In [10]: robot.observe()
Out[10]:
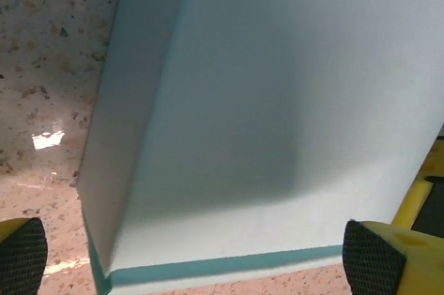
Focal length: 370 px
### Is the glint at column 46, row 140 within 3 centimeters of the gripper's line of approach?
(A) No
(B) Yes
A

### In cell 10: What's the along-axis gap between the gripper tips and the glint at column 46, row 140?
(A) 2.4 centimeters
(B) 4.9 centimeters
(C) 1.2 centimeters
A

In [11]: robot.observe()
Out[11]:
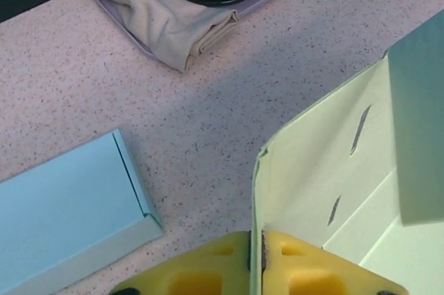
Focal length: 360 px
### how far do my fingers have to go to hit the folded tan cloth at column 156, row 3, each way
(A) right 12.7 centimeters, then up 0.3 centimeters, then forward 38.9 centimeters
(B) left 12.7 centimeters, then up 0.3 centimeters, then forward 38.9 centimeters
B

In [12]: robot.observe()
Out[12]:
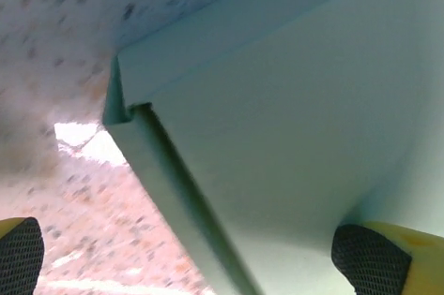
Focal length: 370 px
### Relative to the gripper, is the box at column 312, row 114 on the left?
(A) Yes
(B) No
B

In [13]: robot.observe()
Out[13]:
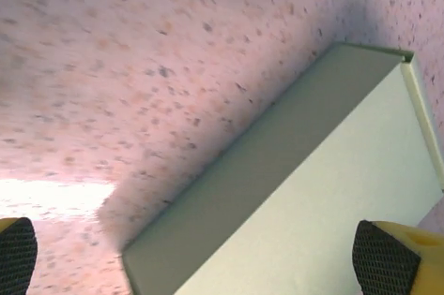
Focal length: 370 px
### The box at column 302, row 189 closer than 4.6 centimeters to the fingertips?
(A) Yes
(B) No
B

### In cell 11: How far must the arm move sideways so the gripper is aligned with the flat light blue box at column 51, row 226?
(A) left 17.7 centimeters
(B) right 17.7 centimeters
A

